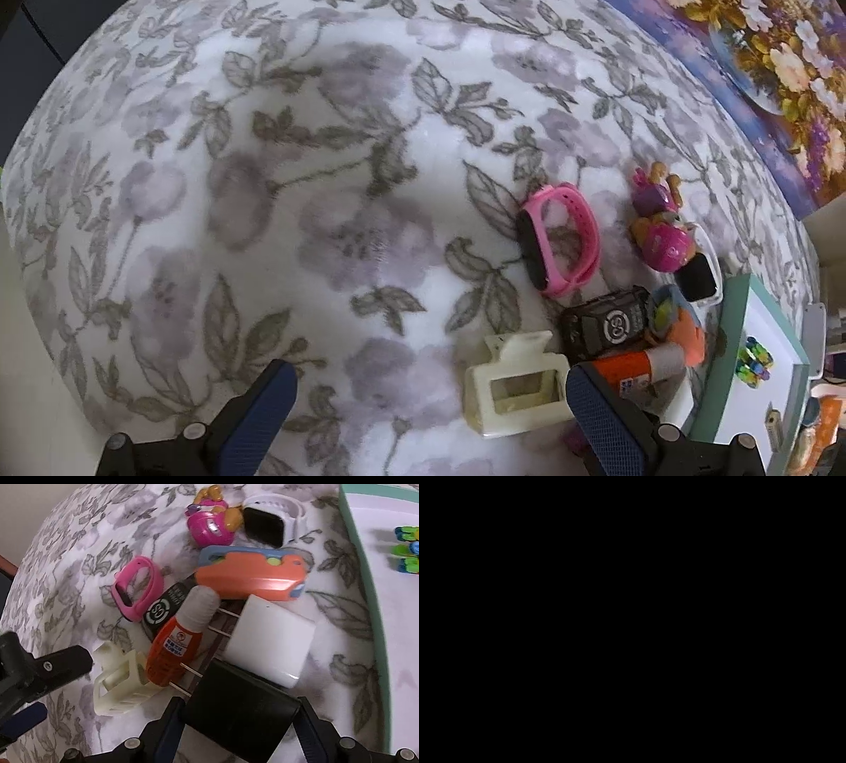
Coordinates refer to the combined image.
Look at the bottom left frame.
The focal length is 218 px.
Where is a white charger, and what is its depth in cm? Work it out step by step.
Location: (269, 643)
Endpoints: (235, 626), (306, 657)
Size in pixels = √((306 − 235)² + (657 − 626)²) = 77 px
Real size ≈ 4.1 cm
Depth = focal length × real size / size in pixels = 218 × 4.1 / 77 = 11.6 cm
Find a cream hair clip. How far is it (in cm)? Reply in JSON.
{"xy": [116, 685], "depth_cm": 13.4}
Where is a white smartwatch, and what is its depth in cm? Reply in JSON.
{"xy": [266, 522], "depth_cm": 14.3}
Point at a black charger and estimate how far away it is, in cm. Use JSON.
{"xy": [241, 706], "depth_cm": 10.0}
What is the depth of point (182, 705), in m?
0.108
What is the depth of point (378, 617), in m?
0.103
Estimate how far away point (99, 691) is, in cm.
14.1
